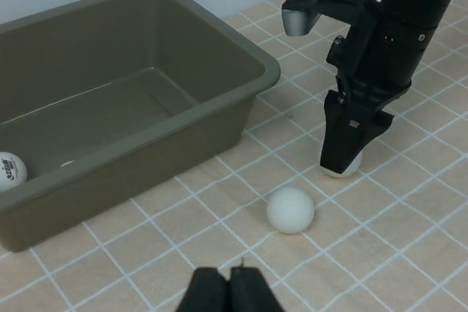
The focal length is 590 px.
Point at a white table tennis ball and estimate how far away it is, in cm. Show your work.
Position in the image: (288, 203)
Edge pixels: (267, 209), (314, 209)
Span in the image = 314 - 267 = 47 px
True span ≈ 4.0 cm
Distance from the camera = focal length × true span / span in the image = 590 × 4.0 / 47 = 50.2 cm
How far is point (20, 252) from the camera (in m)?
0.496
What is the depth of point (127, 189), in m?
0.519
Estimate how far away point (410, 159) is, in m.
0.592
